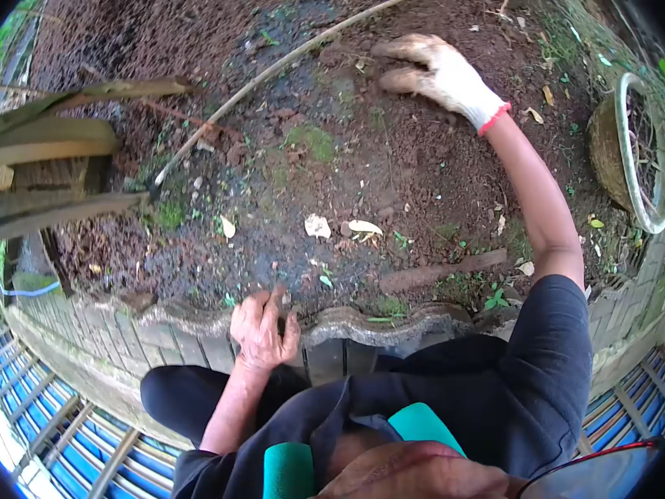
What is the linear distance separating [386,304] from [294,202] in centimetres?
21.9

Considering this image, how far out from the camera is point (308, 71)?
0.998 feet

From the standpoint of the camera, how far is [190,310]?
38.9 cm

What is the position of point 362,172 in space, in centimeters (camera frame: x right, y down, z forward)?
(4.3, -11.0, 35.3)

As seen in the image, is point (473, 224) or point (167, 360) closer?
point (473, 224)

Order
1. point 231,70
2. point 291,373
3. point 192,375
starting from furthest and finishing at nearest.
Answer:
point 291,373, point 192,375, point 231,70

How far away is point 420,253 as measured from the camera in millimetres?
378

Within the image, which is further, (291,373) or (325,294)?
(291,373)

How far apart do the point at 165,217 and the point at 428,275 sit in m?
0.434

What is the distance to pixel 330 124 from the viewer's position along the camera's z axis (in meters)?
0.330

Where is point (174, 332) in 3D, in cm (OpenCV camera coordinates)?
(-49.9, 26.7, 66.6)

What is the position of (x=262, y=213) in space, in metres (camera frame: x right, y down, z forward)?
(-0.108, -0.055, 0.381)

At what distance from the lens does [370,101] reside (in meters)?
0.314

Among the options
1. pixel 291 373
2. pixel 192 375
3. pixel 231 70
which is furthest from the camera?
pixel 291 373

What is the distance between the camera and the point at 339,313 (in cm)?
37.3

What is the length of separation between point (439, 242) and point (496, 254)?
130 mm

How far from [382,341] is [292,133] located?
1.083 feet

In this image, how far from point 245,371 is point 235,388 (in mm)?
33

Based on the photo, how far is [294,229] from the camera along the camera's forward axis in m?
0.389

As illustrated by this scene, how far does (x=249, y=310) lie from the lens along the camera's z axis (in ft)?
1.038

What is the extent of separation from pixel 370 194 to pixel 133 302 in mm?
492

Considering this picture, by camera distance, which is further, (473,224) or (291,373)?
(291,373)

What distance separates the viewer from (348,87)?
30.2cm
